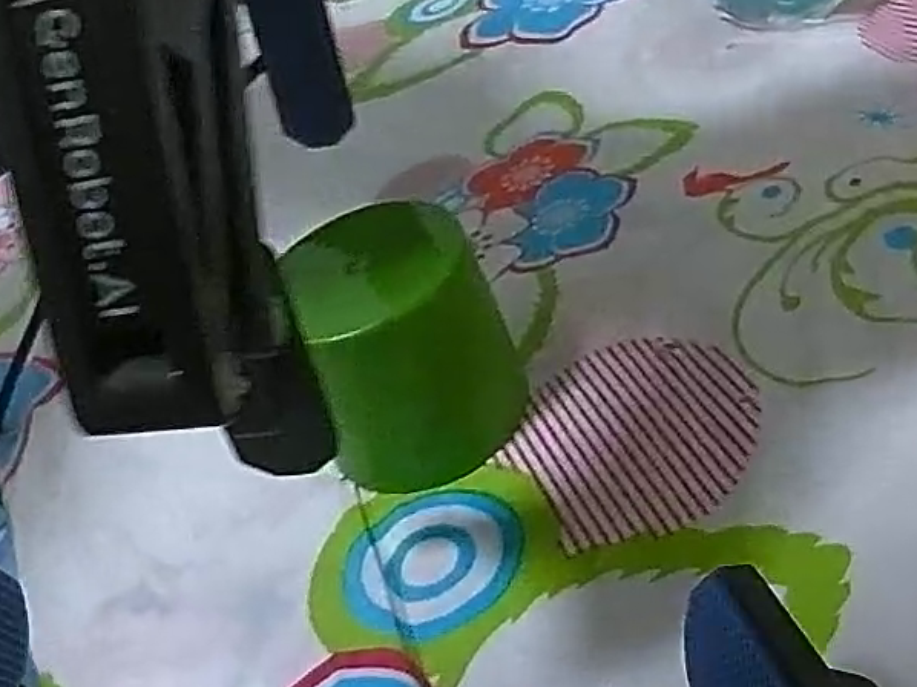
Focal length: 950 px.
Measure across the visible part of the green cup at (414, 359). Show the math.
Real span ≈ 6.5 cm
Edges: (368, 206), (452, 480)
Span in pixels = √((452 − 368)² + (480 − 206)²) = 287 px
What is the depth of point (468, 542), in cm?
19.3
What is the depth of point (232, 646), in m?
0.198
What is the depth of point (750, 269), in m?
0.215
